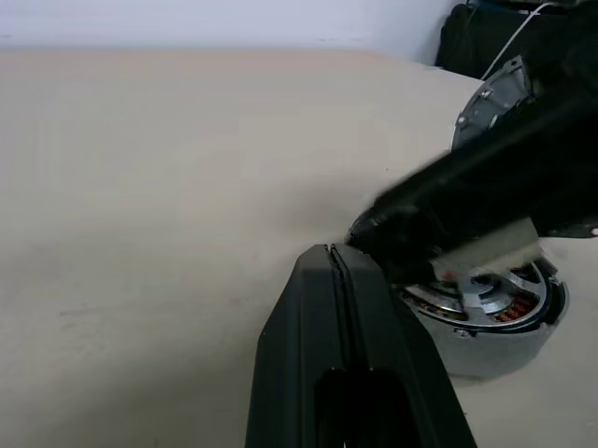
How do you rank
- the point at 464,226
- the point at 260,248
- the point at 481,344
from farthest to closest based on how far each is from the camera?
the point at 260,248 → the point at 481,344 → the point at 464,226

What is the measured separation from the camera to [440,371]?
0.06 m

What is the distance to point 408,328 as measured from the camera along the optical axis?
66 mm

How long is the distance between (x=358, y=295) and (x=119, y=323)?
0.381ft

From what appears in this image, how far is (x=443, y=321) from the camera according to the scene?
0.13 m

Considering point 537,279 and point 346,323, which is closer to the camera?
point 346,323

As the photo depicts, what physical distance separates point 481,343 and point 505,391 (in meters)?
0.04

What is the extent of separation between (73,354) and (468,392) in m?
0.15

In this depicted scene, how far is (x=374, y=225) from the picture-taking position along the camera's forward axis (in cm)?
11.2

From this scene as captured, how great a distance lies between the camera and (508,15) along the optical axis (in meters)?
0.82

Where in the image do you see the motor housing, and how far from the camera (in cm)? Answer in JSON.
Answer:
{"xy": [486, 323], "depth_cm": 12.8}

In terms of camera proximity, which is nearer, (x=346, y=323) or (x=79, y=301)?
(x=346, y=323)

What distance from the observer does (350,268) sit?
76 millimetres

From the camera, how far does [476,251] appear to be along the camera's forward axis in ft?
0.38

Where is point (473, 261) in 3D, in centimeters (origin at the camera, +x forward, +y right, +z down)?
(12.1, 5.7, 1.2)

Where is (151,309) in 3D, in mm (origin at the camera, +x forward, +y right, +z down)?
(152, -62, 35)

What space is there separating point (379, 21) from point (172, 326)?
860 millimetres

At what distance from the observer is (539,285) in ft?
0.49
